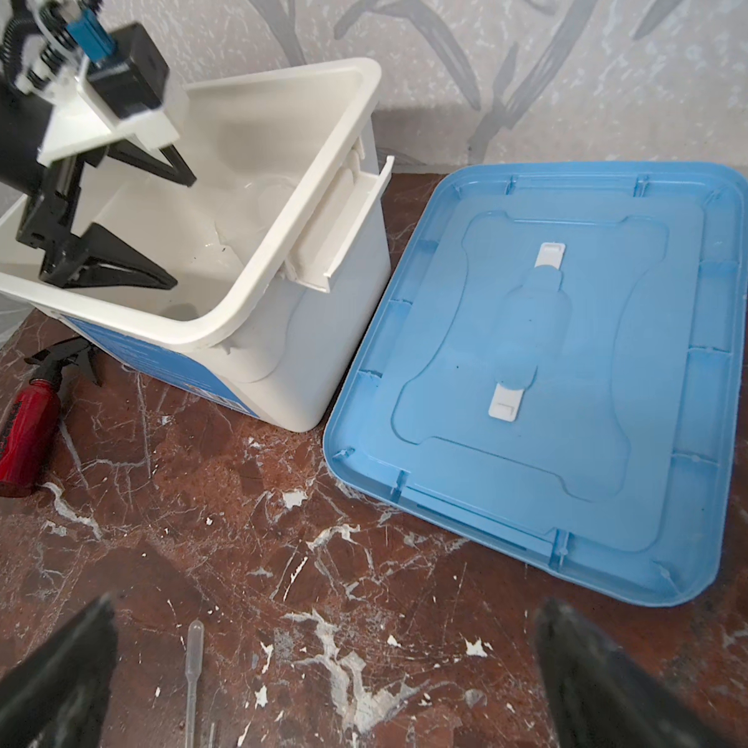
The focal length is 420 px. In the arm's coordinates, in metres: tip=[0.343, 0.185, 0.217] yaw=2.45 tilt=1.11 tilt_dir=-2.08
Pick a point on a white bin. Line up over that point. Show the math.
White bin: at (287, 363)
Spot straight below the gripper: (435, 662)
Error right in the picture ≈ -0.060 m
Error up in the picture ≈ 0.159 m
Picture right, in the arm's axes = (cos(yaw), sin(yaw)) = (cos(2.45), sin(2.45)) = (-0.770, 0.638)
Picture up, in the arm's axes = (-sin(yaw), cos(yaw)) = (-0.638, -0.770)
Move = error right * picture right + error up * picture up = -0.060 * (-0.770, 0.638) + 0.159 * (-0.638, -0.770) = (-0.055, -0.161) m
Goal = tip + move = (0.343, 0.185) + (-0.055, -0.161) = (0.288, 0.024) m
Distance to move = sqrt((-0.055)^2 + (-0.161)^2) = 0.170 m
Lined up before moving (within 0.02 m)? 0.170 >= 0.02, so no
